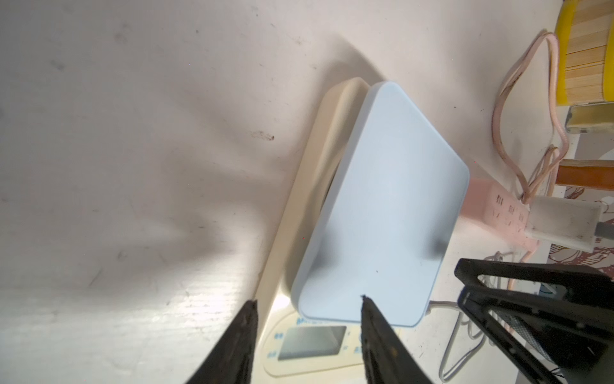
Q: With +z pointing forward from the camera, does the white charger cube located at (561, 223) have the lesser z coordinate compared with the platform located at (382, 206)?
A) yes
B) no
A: B
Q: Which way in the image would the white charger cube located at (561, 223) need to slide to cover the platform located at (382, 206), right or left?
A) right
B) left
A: B
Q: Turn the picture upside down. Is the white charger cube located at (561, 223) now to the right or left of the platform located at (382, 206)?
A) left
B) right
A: A
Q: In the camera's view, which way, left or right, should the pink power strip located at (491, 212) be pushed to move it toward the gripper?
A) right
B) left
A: B
